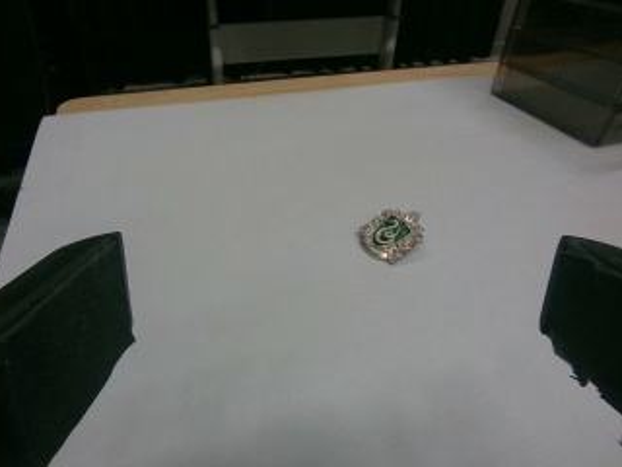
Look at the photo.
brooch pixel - x=389, y=234
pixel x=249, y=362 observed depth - 20.1 cm
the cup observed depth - cup not visible
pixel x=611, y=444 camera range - 17.8 cm
